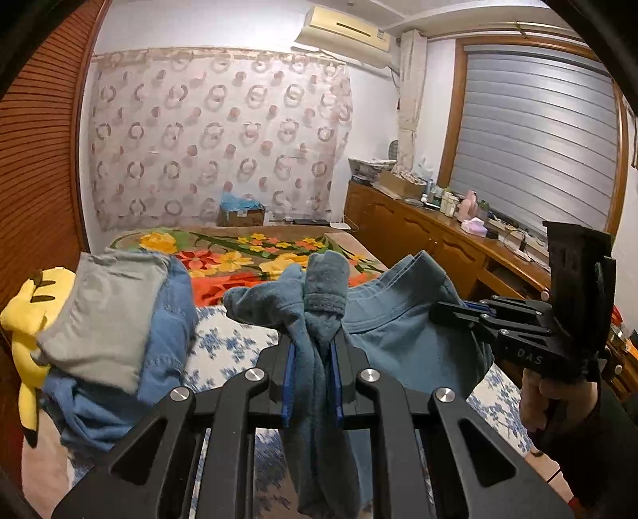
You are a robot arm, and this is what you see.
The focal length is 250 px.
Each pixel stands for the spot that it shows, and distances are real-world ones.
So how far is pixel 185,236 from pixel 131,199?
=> 3.1 feet
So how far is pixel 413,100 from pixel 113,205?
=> 8.7 feet
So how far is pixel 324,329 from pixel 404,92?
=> 7.8 feet
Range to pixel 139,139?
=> Estimated at 4.3 feet.
